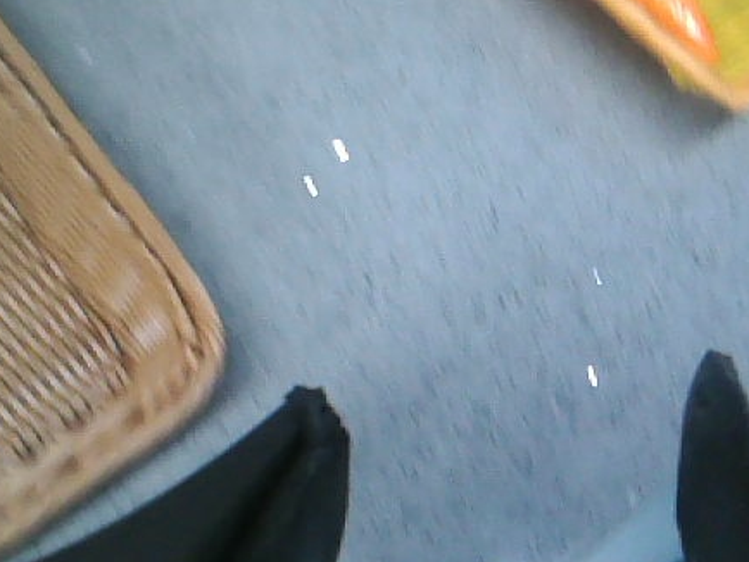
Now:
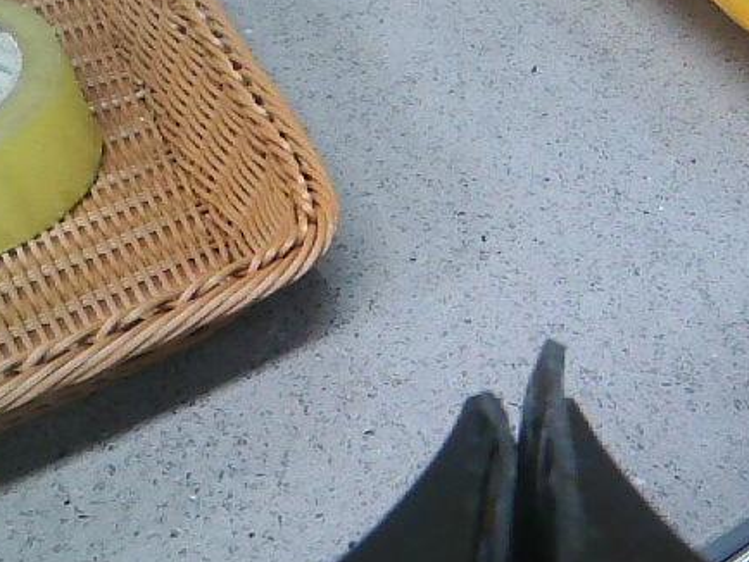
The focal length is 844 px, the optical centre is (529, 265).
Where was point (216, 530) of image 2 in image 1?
out of view
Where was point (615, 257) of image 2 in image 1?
[497, 286]
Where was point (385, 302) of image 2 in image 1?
[279, 362]
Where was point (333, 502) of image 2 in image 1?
out of view
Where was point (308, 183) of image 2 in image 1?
[188, 302]
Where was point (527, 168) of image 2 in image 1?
[404, 194]
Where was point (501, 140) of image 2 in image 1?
[376, 165]
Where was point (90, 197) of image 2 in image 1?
out of view
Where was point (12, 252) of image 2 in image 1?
out of view
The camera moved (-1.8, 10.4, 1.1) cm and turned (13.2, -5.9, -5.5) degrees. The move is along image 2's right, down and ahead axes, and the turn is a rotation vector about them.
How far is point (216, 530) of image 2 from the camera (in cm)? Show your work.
Same point in image 1: out of view, so can't triangulate
Depth by eye ≈ 29.4 cm
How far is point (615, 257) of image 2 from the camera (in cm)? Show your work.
Same point in image 1: (497, 286)
Lens distortion: small
With the camera's turn undone = (497, 286) rotated by (-13.2, 5.9, 5.5) degrees = (573, 486)
Shift in y = 486 − 257 = 229 px
Pixels from centre = 486 − 265 = 221 px
Depth = (focal length × move down − pixels from centre × move ahead) ÷ shift = (844 × 10.4 − 221 × 1.1) ÷ 229 = (8777.6 − 243.1) ÷ 229 = 8534.5 ÷ 229 = 37.3 cm
